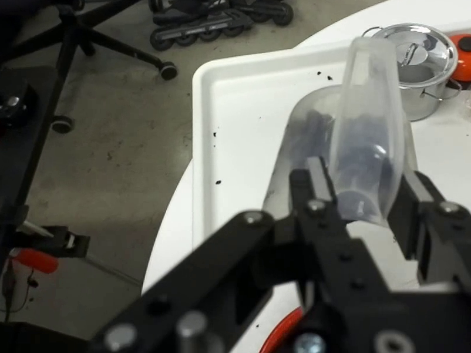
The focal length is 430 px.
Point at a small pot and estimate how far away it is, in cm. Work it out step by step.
Pixel: (427, 51)
Opposite edges: (406, 23), (440, 102)
Size in the image = sqrt((440 - 406)**2 + (102 - 23)**2) = 86 px
Actual size ~ 9.7 cm
Depth = focal length * actual size / size in the image = 430 * 9.7 / 86 = 48.5 cm
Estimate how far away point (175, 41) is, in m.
1.60
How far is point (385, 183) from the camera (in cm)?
15.6
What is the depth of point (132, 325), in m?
0.08
